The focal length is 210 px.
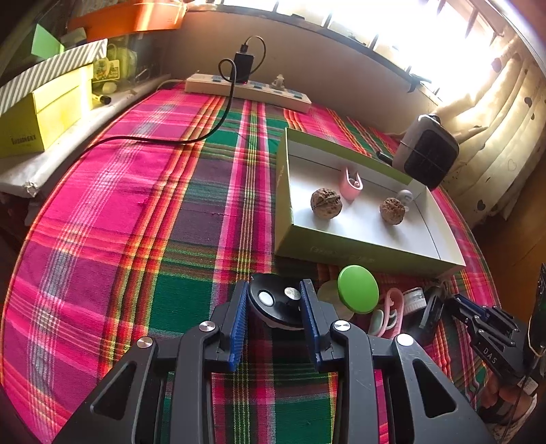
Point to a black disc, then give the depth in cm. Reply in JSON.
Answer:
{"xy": [276, 303], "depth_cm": 10.8}

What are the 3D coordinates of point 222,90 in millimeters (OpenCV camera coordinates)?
(-96, -269, 325)

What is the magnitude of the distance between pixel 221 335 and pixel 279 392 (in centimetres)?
6.3

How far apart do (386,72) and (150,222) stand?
25.90 inches

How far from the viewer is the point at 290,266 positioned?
0.500ft

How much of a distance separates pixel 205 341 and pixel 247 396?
57mm

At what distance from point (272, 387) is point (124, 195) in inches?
7.15

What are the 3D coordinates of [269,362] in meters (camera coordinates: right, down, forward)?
(-0.002, 0.077, 0.108)

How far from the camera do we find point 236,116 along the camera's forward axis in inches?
11.01

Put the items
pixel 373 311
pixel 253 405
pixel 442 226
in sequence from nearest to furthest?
pixel 253 405 < pixel 373 311 < pixel 442 226

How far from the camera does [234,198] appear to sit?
177 mm

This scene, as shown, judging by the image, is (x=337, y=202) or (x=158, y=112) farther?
(x=158, y=112)

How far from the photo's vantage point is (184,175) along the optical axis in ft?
0.59

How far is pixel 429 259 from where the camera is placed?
0.506 ft

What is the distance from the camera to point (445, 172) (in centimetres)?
28.7

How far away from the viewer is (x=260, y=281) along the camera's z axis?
117mm

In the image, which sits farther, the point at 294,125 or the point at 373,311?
the point at 294,125

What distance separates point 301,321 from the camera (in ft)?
0.35
